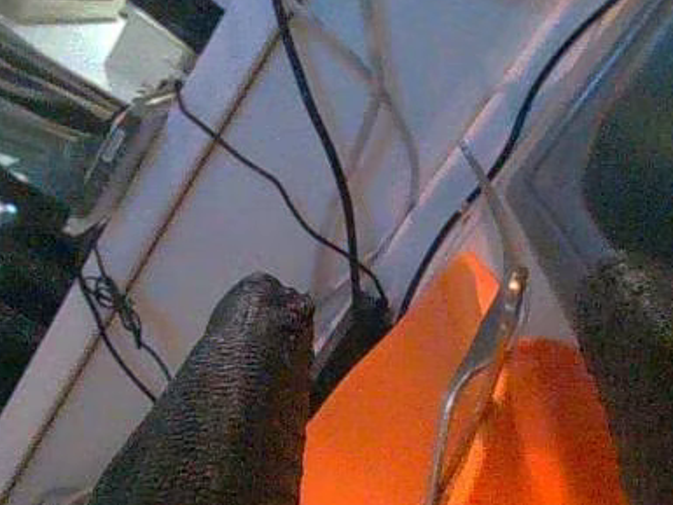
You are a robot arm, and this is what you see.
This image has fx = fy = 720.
the fork at (x=465, y=395) range from camera - 21.4 cm
the spot at (x=261, y=313) depth value - 9.3 cm
measured depth of the spot at (x=208, y=235) - 57.5 cm
measured depth of the spot at (x=432, y=39) - 51.0 cm
closer to camera (the spot at (x=243, y=490) vs the spot at (x=376, y=229)) - the spot at (x=243, y=490)
distance from the spot at (x=261, y=313) to the fork at (x=465, y=395) - 13.5 cm
point-to-point distance the spot at (x=376, y=229)–the spot at (x=212, y=388) - 49.1 cm
